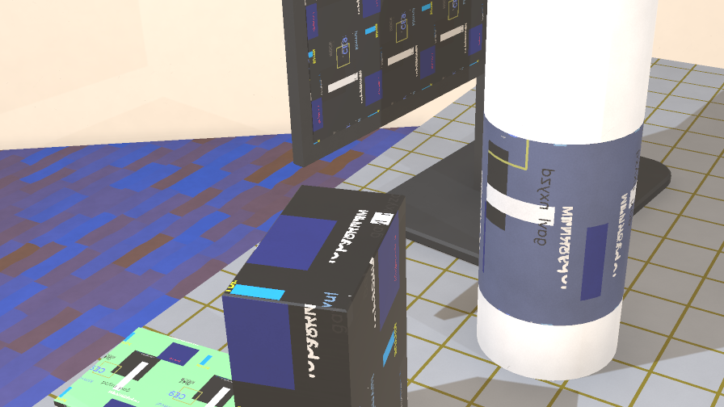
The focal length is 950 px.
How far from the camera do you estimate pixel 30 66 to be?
280.4 centimetres

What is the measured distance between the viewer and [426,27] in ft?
1.937

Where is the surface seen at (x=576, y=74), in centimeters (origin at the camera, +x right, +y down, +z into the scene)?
(10.7, -6.5, 47.6)

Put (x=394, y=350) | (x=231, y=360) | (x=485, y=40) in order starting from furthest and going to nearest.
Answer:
(x=485, y=40)
(x=394, y=350)
(x=231, y=360)

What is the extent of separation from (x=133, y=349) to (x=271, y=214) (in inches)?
76.76

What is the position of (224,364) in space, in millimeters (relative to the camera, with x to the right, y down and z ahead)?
(-79, 93, 545)

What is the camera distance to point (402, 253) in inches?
18.64

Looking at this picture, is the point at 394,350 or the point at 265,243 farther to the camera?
the point at 394,350

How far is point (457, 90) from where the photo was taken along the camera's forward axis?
9.640ft

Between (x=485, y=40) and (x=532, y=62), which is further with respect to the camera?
(x=485, y=40)

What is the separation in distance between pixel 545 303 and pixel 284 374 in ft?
0.643

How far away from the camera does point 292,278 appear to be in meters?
0.402

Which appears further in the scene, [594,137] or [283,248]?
[594,137]

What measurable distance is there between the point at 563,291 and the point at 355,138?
0.150m

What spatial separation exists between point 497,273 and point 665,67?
0.561 meters

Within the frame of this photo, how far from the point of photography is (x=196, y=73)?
285.2 cm

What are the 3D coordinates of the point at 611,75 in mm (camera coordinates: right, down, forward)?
(125, -64, 479)

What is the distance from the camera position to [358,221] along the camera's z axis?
0.443m

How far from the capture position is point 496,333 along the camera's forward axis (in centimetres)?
57.3

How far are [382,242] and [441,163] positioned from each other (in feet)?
1.278

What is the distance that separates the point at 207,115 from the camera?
2.916 m

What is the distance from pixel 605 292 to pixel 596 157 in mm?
91

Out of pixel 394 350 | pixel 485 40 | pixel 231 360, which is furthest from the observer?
pixel 485 40
